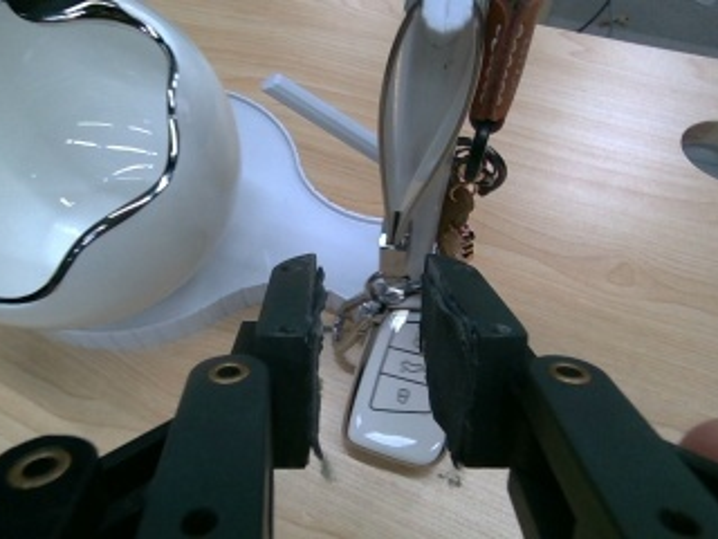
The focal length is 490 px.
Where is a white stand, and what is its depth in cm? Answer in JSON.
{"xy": [288, 223], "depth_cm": 24.0}
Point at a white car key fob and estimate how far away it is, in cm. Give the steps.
Pixel: (393, 430)
Edge pixels: (394, 311), (394, 459)
Size in the image = 459 - 311 = 148 px
Physical size ≈ 5.4 cm
Distance = focal length * physical size / size in the image = 490 * 5.4 / 148 = 17.9 cm
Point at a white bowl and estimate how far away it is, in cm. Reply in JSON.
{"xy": [50, 151], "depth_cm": 23.0}
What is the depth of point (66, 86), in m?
0.21
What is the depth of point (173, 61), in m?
0.16
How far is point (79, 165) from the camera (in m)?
0.23
